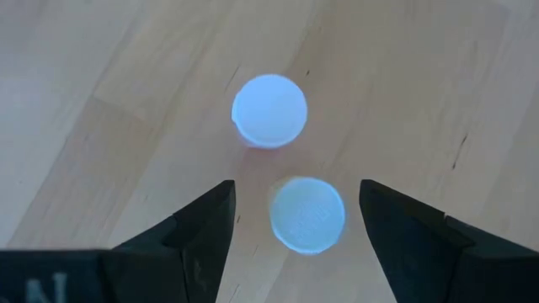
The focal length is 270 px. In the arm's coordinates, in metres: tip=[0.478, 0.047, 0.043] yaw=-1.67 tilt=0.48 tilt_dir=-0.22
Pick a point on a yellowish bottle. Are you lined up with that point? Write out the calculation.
Yellowish bottle: at (307, 214)
Where the gripper would land: (295, 195)
Error right in the image ~ 0.002 m
Error up in the image ~ -0.006 m
Image right, in the arm's axes = (cos(yaw), sin(yaw)) = (cos(-1.67), sin(-1.67)) = (-0.099, -0.995)
Image up, in the arm's axes = (-sin(yaw), cos(yaw)) = (0.995, -0.099)
Move = error right * image right + error up * image up = 0.002 * (-0.099, -0.995) + (-0.006) * (0.995, -0.099) = (-0.006, -0.001) m
New position = tip + move = (0.478, 0.047) + (-0.006, -0.001) = (0.472, 0.046) m
Length of the move = sqrt((-0.006)**2 + (-0.001)**2) = 0.006 m
Lined up (within 0.02 m)? 0.006 < 0.02, so yes
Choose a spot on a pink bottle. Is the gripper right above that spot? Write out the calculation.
Pink bottle: at (269, 111)
Where the gripper would land: (295, 195)
Error right in the image ~ -0.012 m
Error up in the image ~ 0.029 m
Image right, in the arm's axes = (cos(yaw), sin(yaw)) = (cos(-1.67), sin(-1.67)) = (-0.099, -0.995)
Image up, in the arm's axes = (-sin(yaw), cos(yaw)) = (0.995, -0.099)
Move = error right * image right + error up * image up = -0.012 * (-0.099, -0.995) + 0.029 * (0.995, -0.099) = (0.030, 0.009) m
New position = tip + move = (0.478, 0.047) + (0.030, 0.009) = (0.508, 0.056) m
Length of the move = sqrt(0.030**2 + 0.009**2) = 0.031 m
Lined up (within 0.02 m)? 0.031 >= 0.02, so no
